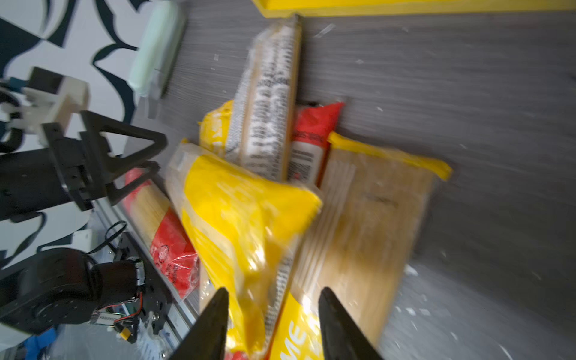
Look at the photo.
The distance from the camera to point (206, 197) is 17.0 cm.
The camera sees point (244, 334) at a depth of 16.4 cm.
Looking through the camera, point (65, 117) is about 23.0 cm away.
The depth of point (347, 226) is 16.2 cm.
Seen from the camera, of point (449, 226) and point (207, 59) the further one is point (207, 59).
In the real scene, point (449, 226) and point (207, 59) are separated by 39.0 cm, point to point.
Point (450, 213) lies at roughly 15.0 cm from the camera.
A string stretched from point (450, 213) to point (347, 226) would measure 7.5 cm.
